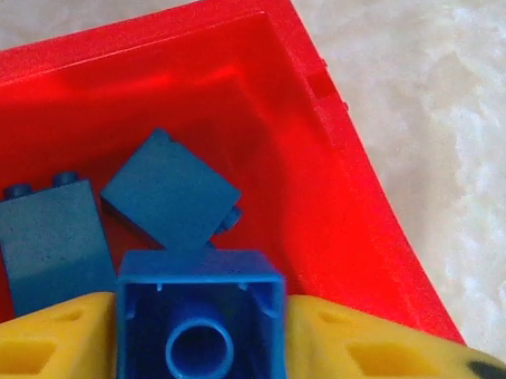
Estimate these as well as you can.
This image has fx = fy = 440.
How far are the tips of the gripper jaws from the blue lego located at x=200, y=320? 0.6 inches
